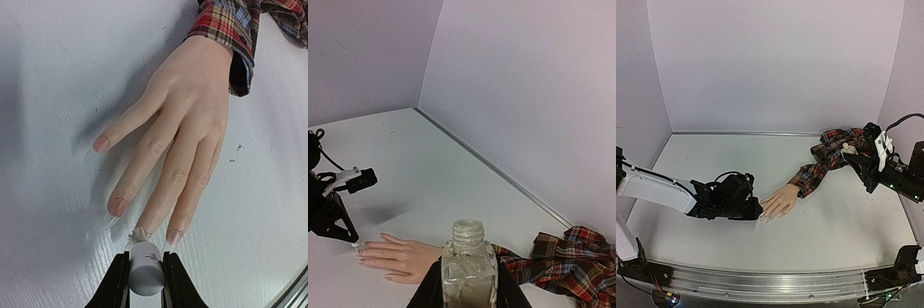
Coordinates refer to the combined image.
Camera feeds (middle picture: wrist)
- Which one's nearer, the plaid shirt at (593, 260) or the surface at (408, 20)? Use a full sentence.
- Comparing how far the plaid shirt at (593, 260) and the surface at (408, 20) are from the camera, the nearer is the plaid shirt at (593, 260).
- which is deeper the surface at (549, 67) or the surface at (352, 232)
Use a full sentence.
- Depth comparison of the surface at (549, 67) and the surface at (352, 232): the farther is the surface at (549, 67).
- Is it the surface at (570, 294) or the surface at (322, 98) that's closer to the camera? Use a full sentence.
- Between the surface at (570, 294) and the surface at (322, 98), the one that comes first in depth is the surface at (570, 294).
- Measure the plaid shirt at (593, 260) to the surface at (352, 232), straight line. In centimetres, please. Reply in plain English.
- Straight-line distance, the plaid shirt at (593, 260) to the surface at (352, 232): 50.1 cm.
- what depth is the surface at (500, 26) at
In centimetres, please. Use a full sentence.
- The distance between the lens and the surface at (500, 26) is 66.7 cm.
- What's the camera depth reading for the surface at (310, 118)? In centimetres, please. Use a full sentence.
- The surface at (310, 118) appears at a camera distance of 68.9 cm.
